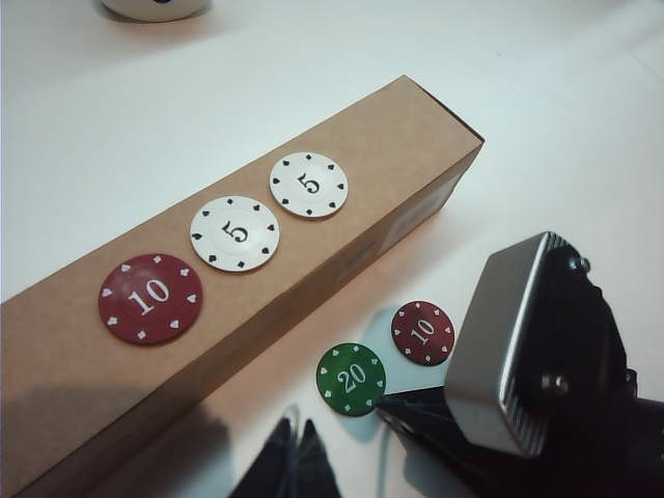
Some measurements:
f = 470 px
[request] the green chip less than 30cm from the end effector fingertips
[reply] Yes.
